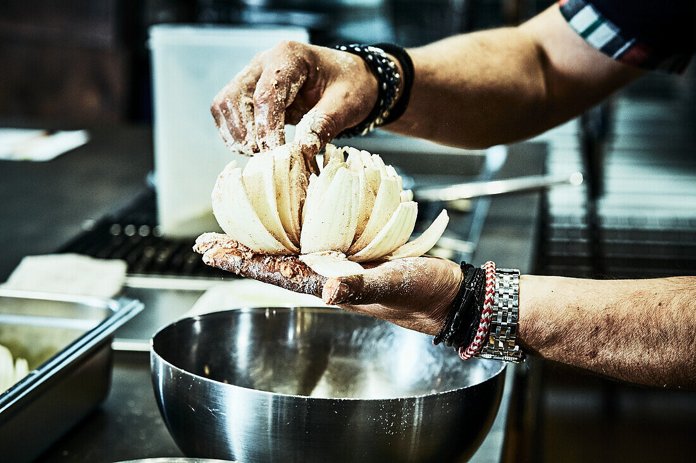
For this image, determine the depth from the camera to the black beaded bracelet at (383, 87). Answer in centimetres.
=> I'd say 89.4 centimetres.
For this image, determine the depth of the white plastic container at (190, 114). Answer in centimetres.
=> I'd say 126.9 centimetres.
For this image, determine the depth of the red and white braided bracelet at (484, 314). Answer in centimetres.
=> I'd say 72.9 centimetres.
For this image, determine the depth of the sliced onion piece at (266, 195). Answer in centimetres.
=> I'd say 70.8 centimetres.
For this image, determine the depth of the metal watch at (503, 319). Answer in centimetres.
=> I'd say 73.1 centimetres.
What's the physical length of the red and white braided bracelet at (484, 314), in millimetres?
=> I'd say 66 millimetres.
